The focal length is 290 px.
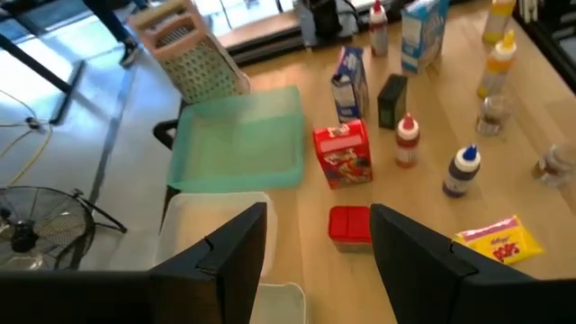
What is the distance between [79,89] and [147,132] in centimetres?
118.4

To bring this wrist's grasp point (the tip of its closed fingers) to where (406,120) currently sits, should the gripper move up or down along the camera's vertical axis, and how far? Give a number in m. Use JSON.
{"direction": "up", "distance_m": 0.082}

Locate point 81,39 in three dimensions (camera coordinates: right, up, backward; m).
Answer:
(-2.230, 1.342, -3.071)

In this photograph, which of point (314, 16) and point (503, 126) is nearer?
point (503, 126)

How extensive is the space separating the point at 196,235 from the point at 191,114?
25.0 cm

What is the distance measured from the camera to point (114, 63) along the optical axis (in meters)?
2.70

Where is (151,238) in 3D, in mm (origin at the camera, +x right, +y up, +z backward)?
(-761, -405, -1587)

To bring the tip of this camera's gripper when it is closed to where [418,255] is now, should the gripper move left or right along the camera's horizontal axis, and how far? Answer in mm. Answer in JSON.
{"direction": "right", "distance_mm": 22}

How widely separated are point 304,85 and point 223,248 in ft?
1.99

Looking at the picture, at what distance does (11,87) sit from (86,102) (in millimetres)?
1200

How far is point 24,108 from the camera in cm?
270.6

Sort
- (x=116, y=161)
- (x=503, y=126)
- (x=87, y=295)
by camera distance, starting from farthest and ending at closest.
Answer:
(x=116, y=161), (x=503, y=126), (x=87, y=295)

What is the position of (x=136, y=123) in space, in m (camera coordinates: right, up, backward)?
(-1.145, 0.307, -2.150)

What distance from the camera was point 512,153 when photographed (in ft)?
1.46

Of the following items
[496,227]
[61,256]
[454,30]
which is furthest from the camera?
[61,256]

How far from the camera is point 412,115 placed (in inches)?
20.73

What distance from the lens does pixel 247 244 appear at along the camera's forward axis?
77mm

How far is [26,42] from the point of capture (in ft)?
10.91

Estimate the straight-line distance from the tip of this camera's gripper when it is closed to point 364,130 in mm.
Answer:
307

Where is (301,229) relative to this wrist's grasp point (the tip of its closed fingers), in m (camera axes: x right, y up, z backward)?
(0.007, -0.088, -0.374)

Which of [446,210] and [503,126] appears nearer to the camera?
[446,210]

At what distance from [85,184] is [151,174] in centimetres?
54.8

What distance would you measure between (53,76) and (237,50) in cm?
266.8

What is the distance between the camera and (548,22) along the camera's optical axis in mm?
665

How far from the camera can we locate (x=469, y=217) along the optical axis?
41.9cm

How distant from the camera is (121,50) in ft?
9.13

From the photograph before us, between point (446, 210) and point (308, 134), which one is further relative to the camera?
point (308, 134)
